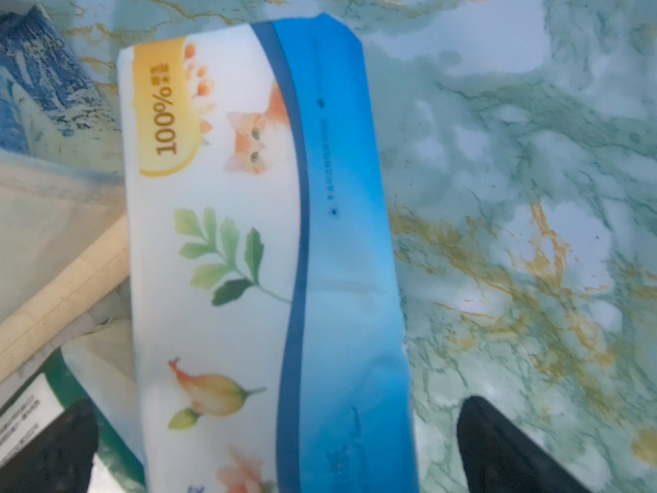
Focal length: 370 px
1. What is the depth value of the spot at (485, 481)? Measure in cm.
9.4
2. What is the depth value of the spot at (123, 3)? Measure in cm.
17.2
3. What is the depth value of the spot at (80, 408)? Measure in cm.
8.4
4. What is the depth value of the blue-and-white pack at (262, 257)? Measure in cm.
8.3
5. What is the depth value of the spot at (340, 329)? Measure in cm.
8.4
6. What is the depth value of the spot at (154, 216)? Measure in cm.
8.0
